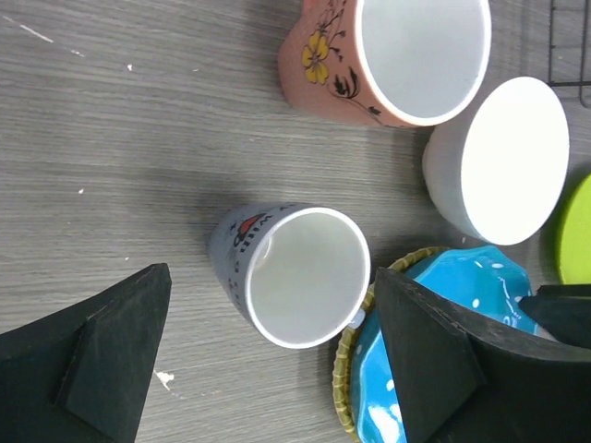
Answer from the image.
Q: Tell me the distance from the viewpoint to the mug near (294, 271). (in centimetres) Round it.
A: Looks like 24 cm.
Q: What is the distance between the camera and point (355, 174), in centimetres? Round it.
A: 30 cm from the camera.
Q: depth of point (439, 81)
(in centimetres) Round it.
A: It's 21 cm away.
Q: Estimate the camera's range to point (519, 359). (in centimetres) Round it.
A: Roughly 6 cm.
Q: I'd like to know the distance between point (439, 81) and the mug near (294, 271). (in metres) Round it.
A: Around 0.13 m.
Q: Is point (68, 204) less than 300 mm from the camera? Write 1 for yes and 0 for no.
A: 1
